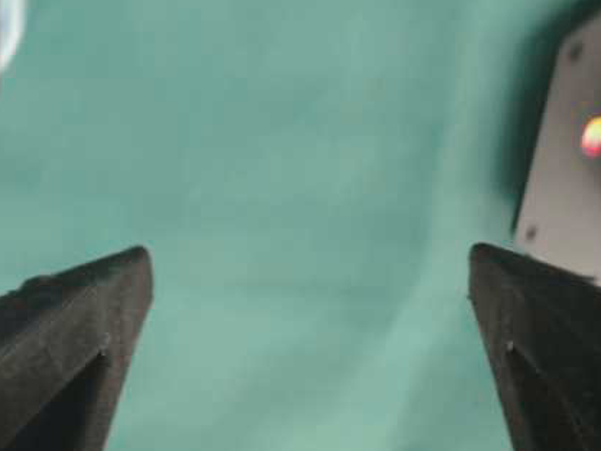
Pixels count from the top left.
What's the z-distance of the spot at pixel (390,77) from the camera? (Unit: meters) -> 0.398
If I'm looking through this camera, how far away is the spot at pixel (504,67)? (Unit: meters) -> 0.398
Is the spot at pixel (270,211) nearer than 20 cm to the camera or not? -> No.
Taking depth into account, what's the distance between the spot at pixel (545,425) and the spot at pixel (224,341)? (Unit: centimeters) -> 32.8
